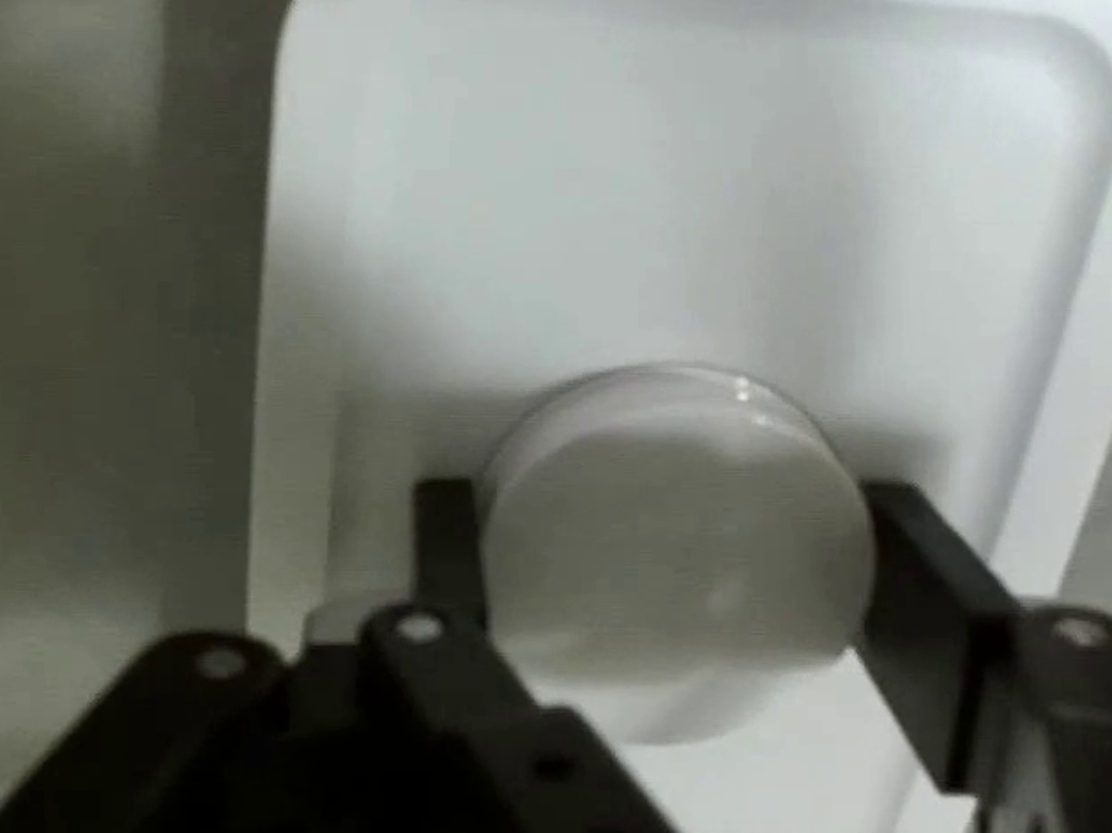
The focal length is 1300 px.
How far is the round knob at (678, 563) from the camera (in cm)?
17.1
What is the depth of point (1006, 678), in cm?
12.4
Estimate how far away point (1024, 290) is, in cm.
16.9
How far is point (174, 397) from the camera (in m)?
0.20
